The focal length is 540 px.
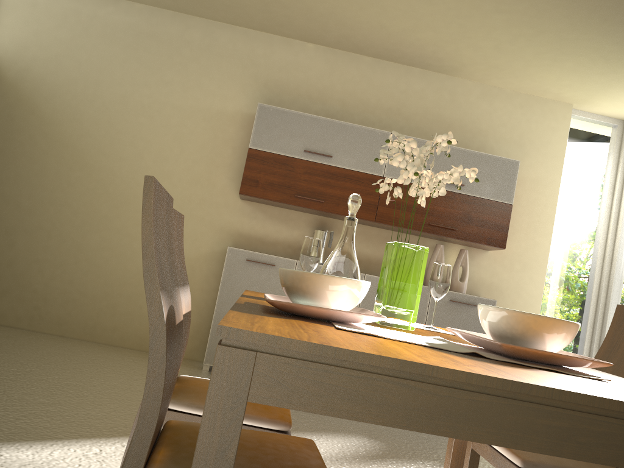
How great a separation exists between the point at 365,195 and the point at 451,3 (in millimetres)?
1591

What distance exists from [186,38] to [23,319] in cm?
281

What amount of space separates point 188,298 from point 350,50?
146 inches

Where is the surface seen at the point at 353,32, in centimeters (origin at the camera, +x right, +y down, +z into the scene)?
(35, -171, 458)

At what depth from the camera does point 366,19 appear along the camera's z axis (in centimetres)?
430

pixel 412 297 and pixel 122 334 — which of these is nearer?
pixel 412 297

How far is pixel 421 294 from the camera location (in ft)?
14.9

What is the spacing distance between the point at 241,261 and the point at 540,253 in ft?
9.09

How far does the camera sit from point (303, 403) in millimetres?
798

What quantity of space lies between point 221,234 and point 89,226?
44.2 inches

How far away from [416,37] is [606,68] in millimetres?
1532

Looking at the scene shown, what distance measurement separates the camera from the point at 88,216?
4.66 m

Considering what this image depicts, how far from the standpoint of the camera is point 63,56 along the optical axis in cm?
473

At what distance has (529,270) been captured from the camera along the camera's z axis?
499 centimetres

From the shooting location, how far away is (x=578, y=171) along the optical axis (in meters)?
5.23

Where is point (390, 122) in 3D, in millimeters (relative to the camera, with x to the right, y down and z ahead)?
(725, -1021, 4961)

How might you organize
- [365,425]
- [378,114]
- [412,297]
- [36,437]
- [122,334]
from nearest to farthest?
[412,297] < [36,437] < [365,425] < [122,334] < [378,114]

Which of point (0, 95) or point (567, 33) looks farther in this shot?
point (0, 95)

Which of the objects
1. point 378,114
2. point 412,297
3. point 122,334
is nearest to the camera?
point 412,297

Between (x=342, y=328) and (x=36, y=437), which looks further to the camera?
(x=36, y=437)

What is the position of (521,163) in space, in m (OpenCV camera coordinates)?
(1.96, -0.66, 5.06)

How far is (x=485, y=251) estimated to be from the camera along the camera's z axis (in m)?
4.97

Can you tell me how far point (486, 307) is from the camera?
1271 millimetres
